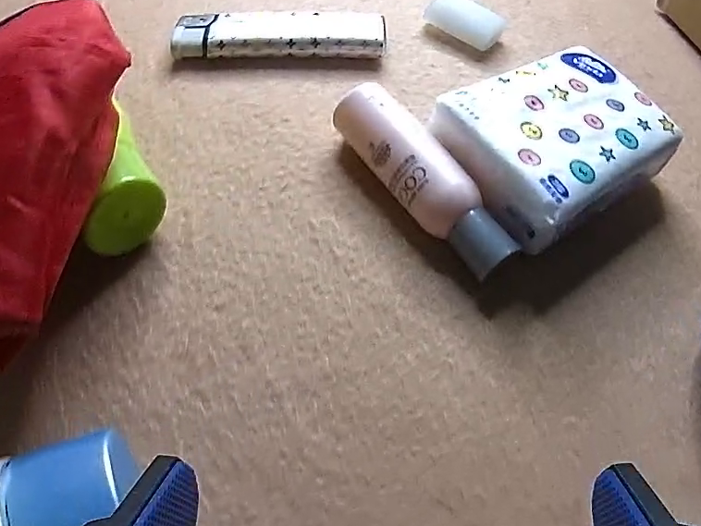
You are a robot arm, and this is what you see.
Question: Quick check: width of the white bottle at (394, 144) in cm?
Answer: 2 cm

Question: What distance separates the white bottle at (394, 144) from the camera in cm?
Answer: 16 cm

